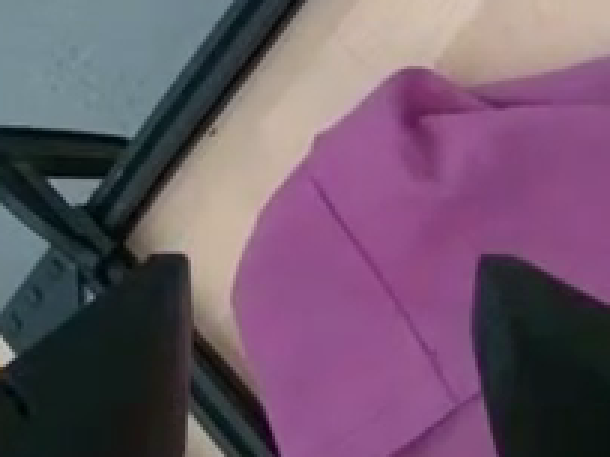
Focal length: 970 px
> Can you tell if the surface at 444,46 is more than 300 mm away from the camera? Return a boolean.
True
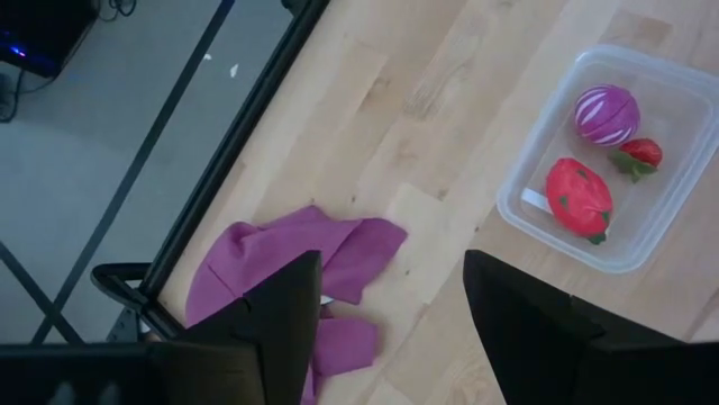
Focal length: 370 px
> Can you tell if the surface at 143,327 is more than 300 mm away from the camera? Return a boolean.
True
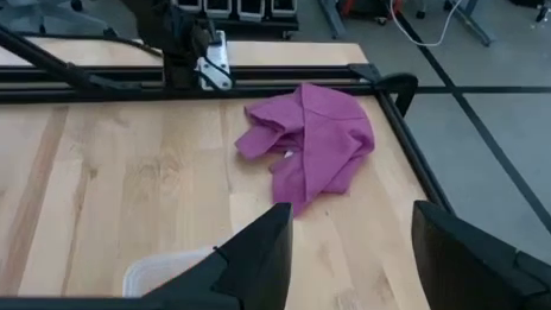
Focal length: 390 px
> Can you tell if the surface at 411,2 is more than 7000 mm away from the camera? Return a boolean.
False
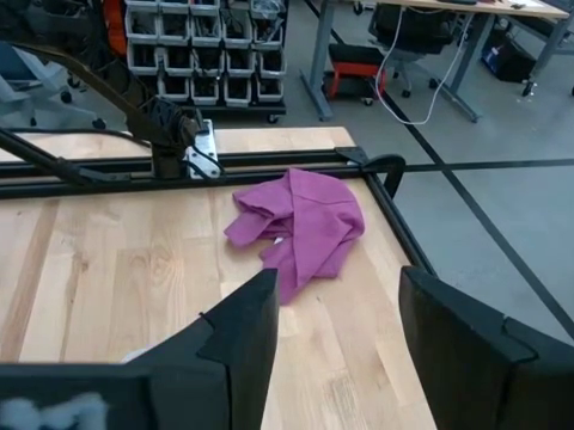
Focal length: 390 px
> Can you tell if the surface at 24,115 is more than 3900 mm away from the camera? Return a boolean.
False
